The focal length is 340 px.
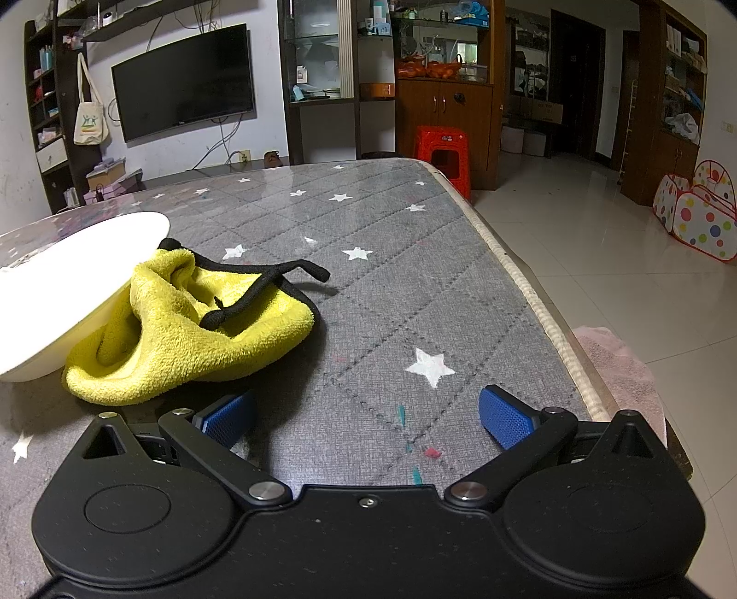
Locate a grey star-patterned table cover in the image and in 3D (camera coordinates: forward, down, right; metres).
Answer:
[392,286], at (0.233, -0.013, 0.016)

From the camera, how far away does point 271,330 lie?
14.1 cm

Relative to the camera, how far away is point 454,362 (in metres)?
0.176

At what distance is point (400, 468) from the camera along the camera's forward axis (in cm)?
13.0

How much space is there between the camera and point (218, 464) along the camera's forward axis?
0.063 metres

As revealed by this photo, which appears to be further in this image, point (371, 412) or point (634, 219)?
point (634, 219)

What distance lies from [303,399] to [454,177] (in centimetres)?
202.9

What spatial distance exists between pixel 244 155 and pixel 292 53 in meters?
0.832

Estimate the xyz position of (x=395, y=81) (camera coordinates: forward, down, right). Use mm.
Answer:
(1798, -1383, 169)

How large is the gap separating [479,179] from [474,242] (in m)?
2.247

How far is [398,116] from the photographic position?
1940 millimetres

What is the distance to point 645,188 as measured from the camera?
233.5 cm

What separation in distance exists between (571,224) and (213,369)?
232.2 centimetres

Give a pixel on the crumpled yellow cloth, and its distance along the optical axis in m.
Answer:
(184, 337), 0.117 m

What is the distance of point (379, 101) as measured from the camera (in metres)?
1.782

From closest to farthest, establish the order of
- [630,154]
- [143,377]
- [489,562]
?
[489,562] < [143,377] < [630,154]

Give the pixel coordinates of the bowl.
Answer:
[69,295]

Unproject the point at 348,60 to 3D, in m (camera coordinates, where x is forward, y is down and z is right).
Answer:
(1.455, -1.271, -0.103)

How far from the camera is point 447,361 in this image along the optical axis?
0.581 ft

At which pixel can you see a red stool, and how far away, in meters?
(442,157), 1.900 meters

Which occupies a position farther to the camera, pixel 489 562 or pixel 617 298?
pixel 617 298
